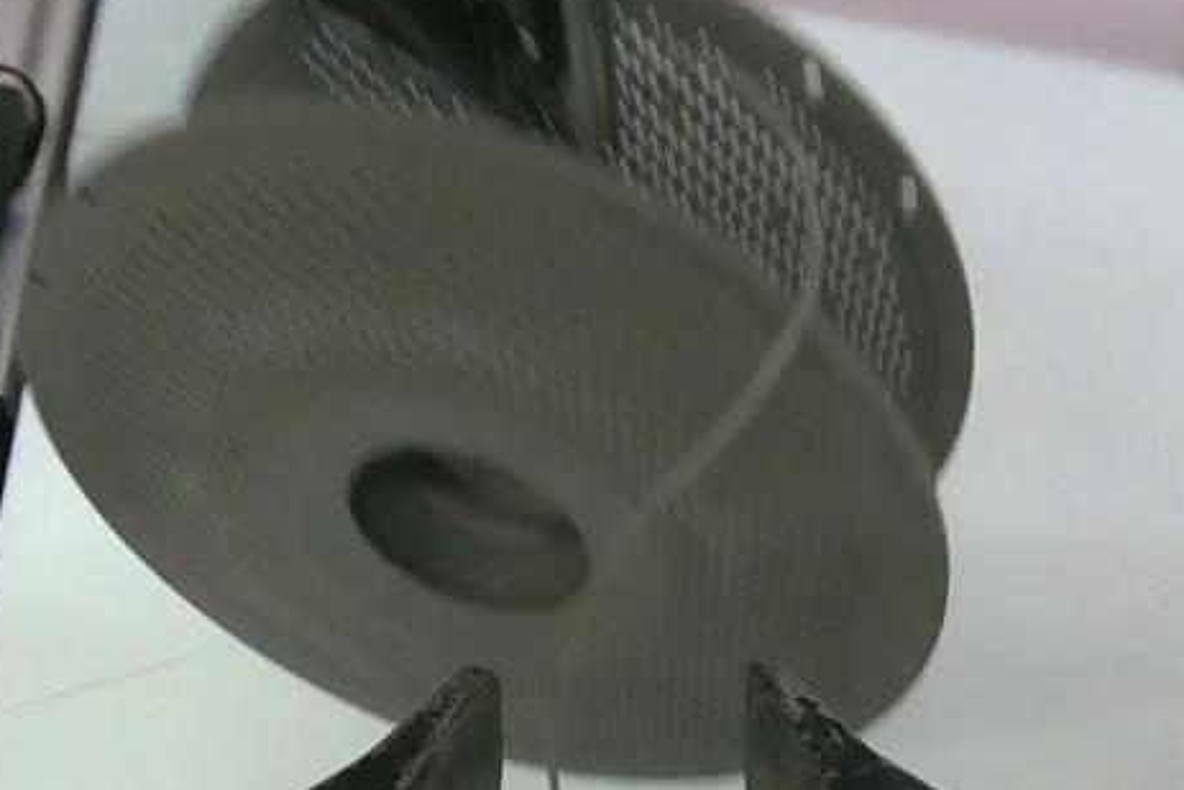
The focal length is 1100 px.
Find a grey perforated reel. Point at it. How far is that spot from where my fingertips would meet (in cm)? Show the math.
Where the fingertips would meet: pixel (621, 686), depth ≈ 14.9 cm
Grey perforated reel: pixel (395, 331), depth ≈ 19.0 cm
Forward = object depth − fingertip depth = 19.0 − 14.9 = 4.1 cm
Right of the fingertips ≈ -3.9 cm
Down from the fingertips ≈ -5.7 cm
Total distance = √(forward² + right² + down²) = √(4.1² + (-3.9)² + (-5.7)²) = 8.0 cm
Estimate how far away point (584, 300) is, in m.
0.17
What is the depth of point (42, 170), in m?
0.47
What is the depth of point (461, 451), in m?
0.21
